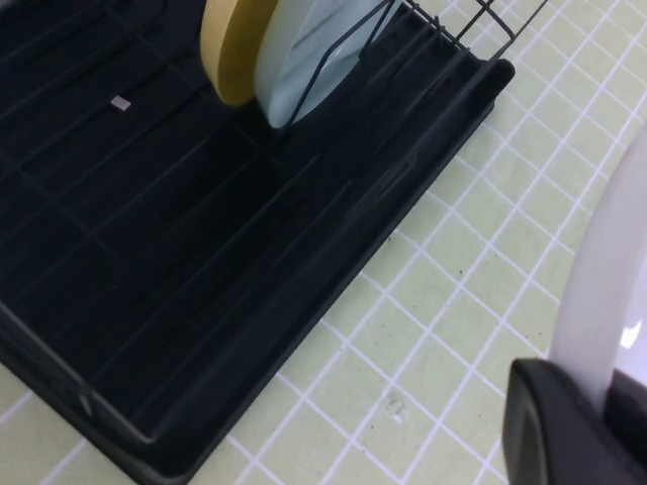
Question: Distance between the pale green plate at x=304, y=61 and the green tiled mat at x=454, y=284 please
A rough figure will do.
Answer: Around 20cm, point to point.

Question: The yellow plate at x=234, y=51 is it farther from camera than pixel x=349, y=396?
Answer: No.

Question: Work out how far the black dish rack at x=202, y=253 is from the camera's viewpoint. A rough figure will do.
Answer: The camera is 38cm from the black dish rack at x=202, y=253.

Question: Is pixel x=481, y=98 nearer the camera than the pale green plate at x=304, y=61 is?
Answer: No.

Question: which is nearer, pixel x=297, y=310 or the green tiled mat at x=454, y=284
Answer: Looks like pixel x=297, y=310.

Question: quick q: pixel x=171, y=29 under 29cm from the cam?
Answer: No.

